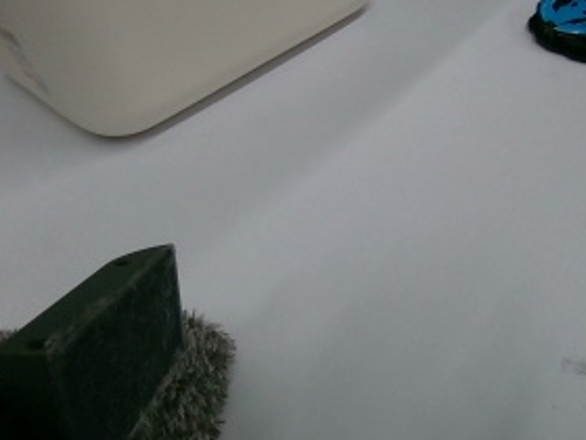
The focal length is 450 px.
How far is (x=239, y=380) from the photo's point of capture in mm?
169

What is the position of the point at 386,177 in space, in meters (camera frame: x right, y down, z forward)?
(0.048, -0.022, 0.230)

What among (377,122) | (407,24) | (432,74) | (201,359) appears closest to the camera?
(201,359)

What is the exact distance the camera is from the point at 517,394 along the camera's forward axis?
0.148 metres

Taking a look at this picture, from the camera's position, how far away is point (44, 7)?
8.24 inches

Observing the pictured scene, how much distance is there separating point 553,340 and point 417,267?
60 mm

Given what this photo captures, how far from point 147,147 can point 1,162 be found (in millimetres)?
85

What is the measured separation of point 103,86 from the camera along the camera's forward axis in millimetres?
241

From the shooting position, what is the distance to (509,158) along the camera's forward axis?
228 mm

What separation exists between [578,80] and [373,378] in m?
0.233

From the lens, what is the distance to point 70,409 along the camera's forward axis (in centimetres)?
6.4

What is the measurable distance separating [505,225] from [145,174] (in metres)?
0.187

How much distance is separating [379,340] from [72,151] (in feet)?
0.693

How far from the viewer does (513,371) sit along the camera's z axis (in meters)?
0.154

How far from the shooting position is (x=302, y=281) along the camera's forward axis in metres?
0.194

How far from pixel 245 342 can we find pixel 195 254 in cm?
5.3

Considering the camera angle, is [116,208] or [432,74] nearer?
[116,208]

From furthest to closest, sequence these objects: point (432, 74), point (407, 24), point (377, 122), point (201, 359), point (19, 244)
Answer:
point (407, 24) → point (432, 74) → point (377, 122) → point (19, 244) → point (201, 359)

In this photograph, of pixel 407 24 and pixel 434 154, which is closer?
pixel 434 154

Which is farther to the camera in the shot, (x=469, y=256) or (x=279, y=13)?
(x=279, y=13)

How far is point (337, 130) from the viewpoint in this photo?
260 millimetres

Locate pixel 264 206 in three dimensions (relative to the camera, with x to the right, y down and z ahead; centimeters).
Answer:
(-1.3, -0.7, 22.7)

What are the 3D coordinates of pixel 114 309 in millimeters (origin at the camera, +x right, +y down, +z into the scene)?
(-28, 14, 74)
